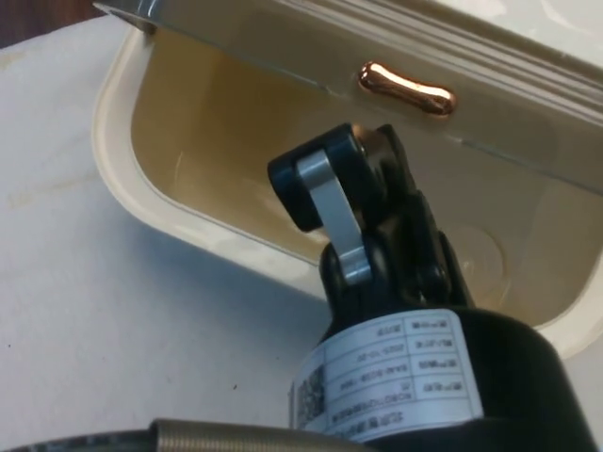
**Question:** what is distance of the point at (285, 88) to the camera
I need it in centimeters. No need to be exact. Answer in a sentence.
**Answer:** Looking through the camera, the point at (285, 88) is about 50 centimeters away.

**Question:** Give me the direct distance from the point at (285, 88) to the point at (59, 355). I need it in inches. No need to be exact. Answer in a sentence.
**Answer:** The Euclidean distance from the point at (285, 88) to the point at (59, 355) measures 11 inches.

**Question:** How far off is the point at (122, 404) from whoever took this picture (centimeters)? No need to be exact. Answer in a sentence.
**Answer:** The point at (122, 404) sits 46 centimeters from the camera.

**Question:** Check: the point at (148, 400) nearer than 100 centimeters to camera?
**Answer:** Yes.

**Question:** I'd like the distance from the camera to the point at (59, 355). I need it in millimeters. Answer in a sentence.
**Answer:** The point at (59, 355) has a depth from the camera of 465 millimeters.

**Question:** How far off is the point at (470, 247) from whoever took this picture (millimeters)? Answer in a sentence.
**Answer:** The camera sees the point at (470, 247) at a depth of 478 millimeters.

